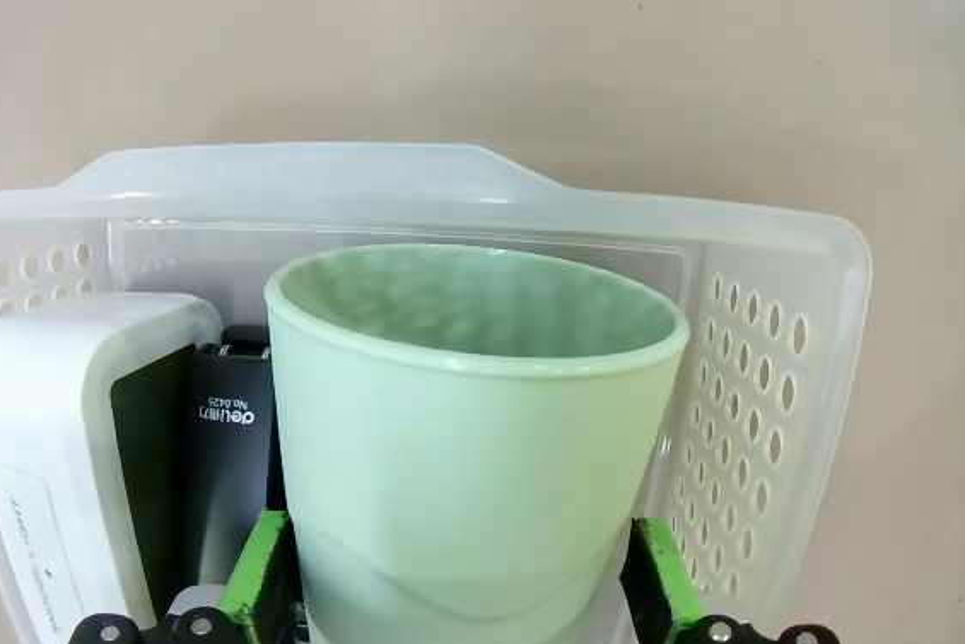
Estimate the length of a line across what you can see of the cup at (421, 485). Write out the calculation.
Physical span: about 6.3 cm
Edges: (287, 492), (642, 474)
Apparent span = sqrt((642 - 287)^2 + (492 - 474)^2) = 355 px
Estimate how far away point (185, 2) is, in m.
0.173
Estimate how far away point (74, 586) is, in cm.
14.0
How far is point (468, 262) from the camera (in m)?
0.122
